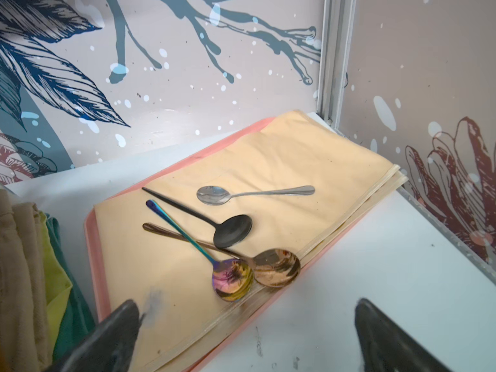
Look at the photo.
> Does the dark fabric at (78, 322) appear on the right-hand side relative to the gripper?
No
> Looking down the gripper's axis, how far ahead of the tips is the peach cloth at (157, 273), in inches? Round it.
4in
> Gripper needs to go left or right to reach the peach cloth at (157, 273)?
Left
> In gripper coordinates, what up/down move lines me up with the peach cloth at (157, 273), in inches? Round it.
Down by 4in
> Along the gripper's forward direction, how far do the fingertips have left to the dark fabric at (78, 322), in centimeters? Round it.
6cm
